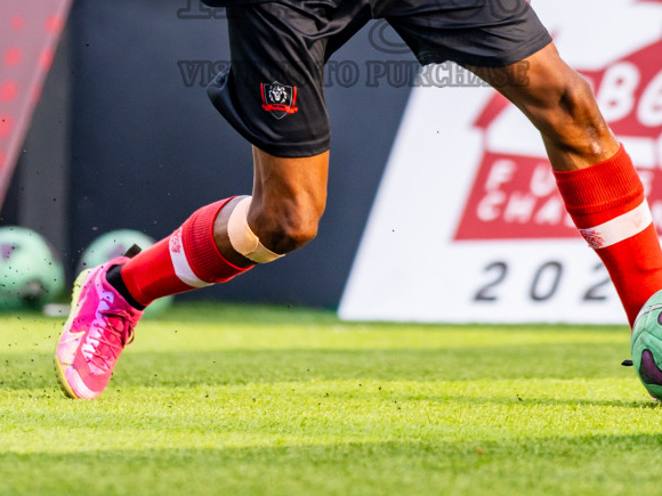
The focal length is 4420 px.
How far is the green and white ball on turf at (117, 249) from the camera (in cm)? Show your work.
Opposite edges: (82, 252), (172, 301)
Physical size ≈ 32.6 cm
Size in pixels = √((172 − 82)² + (301 − 252)²) = 102 px
Depth = focal length × physical size / size in pixels = 4420 × 32.6 / 102 = 1412.7 cm
